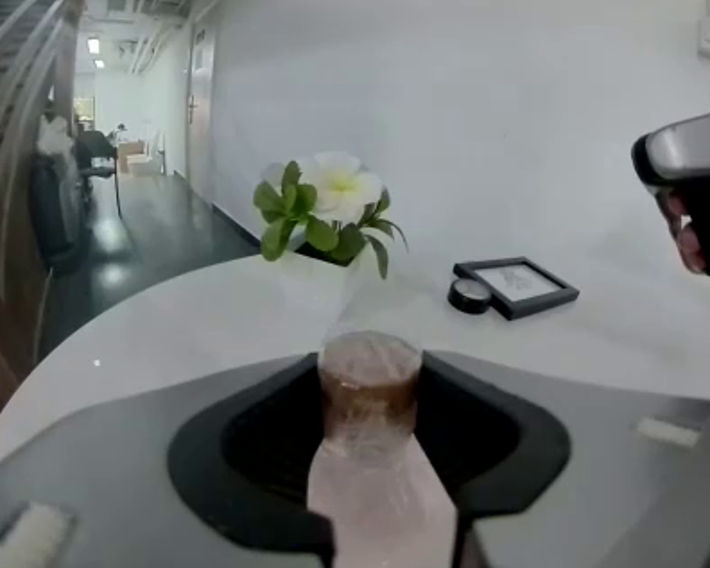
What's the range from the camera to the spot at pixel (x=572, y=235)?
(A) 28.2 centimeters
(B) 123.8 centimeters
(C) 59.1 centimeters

(C) 59.1 centimeters

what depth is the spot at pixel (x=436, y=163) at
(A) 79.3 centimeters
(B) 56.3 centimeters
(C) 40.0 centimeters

(A) 79.3 centimeters

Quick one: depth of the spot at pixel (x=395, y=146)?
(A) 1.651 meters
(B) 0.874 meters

(B) 0.874 meters

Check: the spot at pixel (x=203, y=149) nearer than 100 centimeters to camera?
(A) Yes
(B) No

(B) No

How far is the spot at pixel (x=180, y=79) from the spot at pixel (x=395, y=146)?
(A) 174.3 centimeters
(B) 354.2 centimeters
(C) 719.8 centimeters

(B) 354.2 centimeters

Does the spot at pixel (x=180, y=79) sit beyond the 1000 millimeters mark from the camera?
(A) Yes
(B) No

(A) Yes

